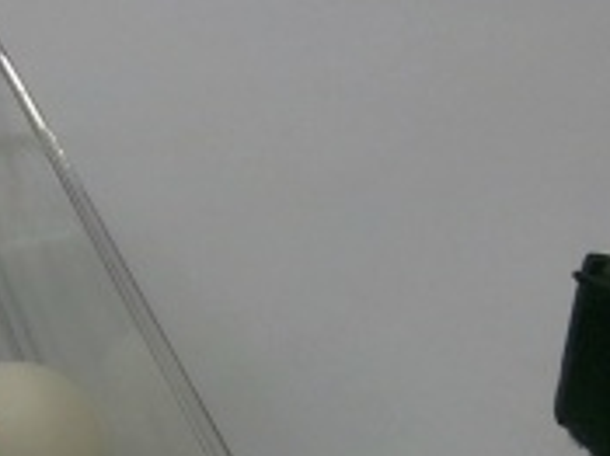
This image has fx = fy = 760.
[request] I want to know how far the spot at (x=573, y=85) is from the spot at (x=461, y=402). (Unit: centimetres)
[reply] ~21.9 cm
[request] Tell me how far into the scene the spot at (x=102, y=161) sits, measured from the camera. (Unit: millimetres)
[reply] ~275 mm
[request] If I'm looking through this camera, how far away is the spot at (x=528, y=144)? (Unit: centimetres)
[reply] ~35.6 cm
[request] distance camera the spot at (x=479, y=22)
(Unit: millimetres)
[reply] ~430 mm
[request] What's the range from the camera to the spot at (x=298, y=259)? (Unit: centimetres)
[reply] ~26.7 cm
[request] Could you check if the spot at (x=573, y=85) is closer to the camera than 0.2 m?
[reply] no
